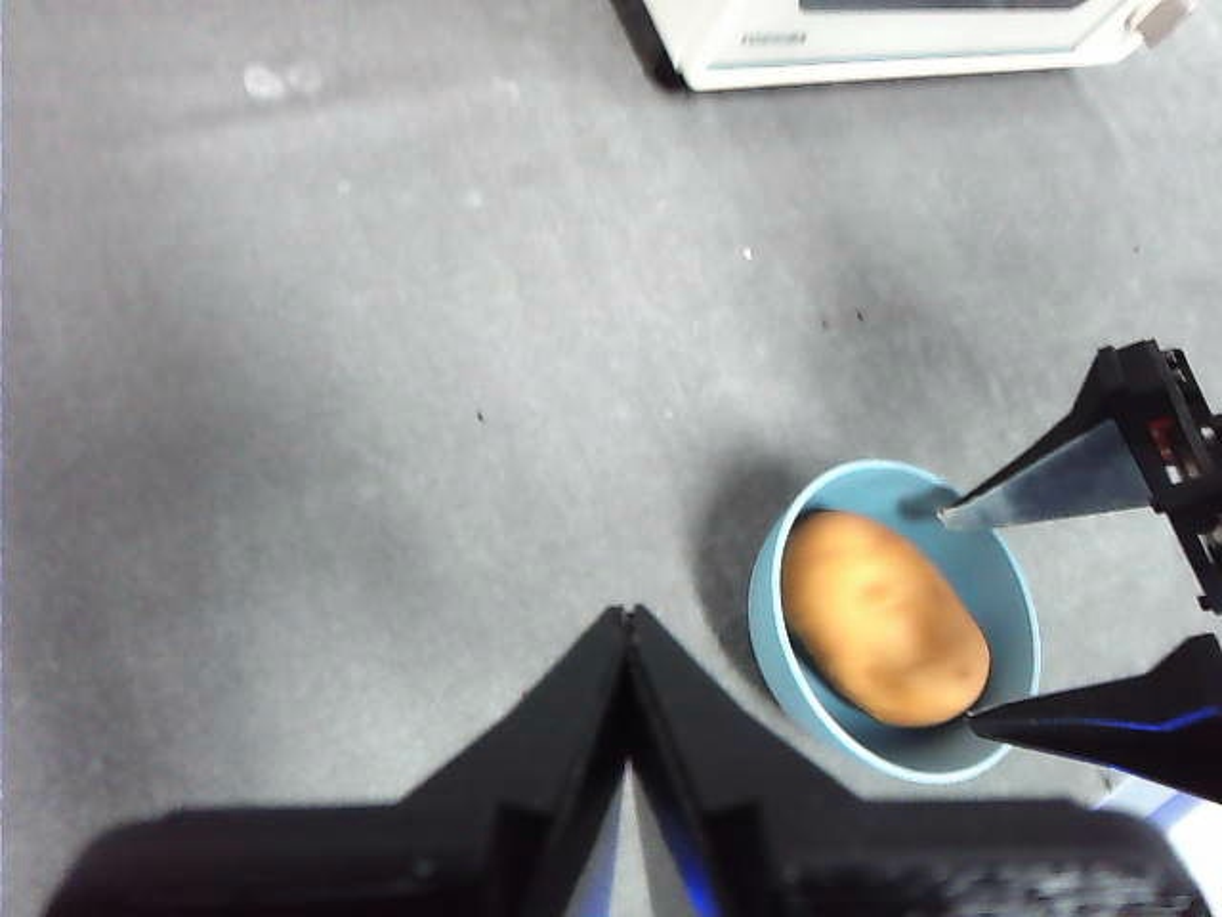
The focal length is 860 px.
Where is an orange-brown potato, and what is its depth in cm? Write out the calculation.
Pixel: (881, 619)
Edge pixels: (823, 674), (932, 565)
Apparent size = sqrt((932 - 823)^2 + (674 - 565)^2) = 154 px
Real size ≈ 6.2 cm
Distance from the camera = focal length * real size / apparent size = 860 * 6.2 / 154 = 34.6 cm
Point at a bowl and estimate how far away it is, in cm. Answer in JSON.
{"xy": [898, 495], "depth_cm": 36.5}
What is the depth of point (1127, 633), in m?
0.444
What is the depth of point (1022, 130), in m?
0.569
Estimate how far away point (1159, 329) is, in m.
0.548
